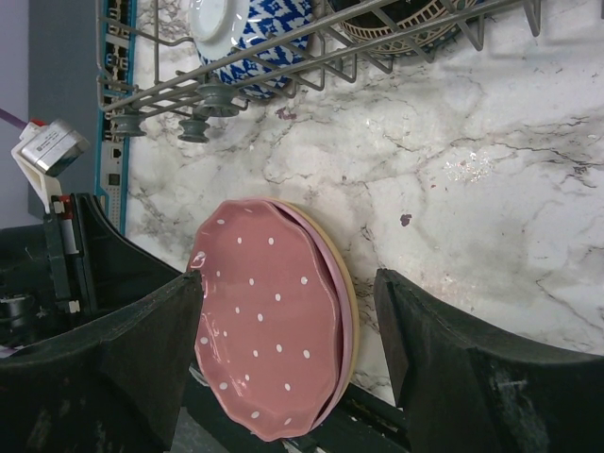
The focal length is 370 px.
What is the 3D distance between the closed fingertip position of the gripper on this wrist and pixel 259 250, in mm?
168

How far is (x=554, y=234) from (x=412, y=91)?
0.13m

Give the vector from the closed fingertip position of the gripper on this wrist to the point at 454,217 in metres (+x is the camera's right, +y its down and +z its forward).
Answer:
(0.104, -0.027, 0.094)

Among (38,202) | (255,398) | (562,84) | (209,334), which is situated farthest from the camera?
(38,202)

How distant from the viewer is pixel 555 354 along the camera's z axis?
0.213 feet

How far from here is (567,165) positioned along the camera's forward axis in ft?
0.67

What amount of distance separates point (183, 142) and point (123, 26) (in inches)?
5.83

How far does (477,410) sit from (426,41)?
224 millimetres

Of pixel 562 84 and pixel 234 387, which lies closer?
pixel 562 84

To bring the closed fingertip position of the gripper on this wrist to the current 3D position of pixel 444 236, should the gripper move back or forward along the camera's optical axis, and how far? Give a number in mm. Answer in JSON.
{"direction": "forward", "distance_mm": 99}

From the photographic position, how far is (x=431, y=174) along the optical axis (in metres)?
0.25

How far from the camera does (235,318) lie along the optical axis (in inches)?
13.44

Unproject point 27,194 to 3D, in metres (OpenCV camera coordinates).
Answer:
(-0.515, -0.064, 0.680)

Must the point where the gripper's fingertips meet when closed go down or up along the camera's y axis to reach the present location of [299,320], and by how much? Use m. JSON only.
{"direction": "down", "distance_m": 0.050}

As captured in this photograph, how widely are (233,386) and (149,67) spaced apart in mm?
398

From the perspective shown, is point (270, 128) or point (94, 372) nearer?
point (94, 372)

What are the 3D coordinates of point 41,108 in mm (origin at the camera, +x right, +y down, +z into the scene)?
(-439, -202, 608)

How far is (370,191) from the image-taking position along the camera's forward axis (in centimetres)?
28.1

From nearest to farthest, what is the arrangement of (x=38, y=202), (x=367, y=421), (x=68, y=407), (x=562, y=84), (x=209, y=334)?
(x=68, y=407) < (x=562, y=84) < (x=367, y=421) < (x=209, y=334) < (x=38, y=202)

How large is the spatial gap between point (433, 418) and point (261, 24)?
0.913 ft

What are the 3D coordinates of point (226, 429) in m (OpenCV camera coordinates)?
(-0.086, 0.221, 0.404)

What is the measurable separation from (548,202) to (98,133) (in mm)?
503

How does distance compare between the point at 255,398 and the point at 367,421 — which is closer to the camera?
the point at 367,421

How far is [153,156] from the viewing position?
0.47 metres

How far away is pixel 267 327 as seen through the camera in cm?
31.0

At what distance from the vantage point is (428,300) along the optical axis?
0.350ft

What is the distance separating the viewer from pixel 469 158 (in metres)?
0.23
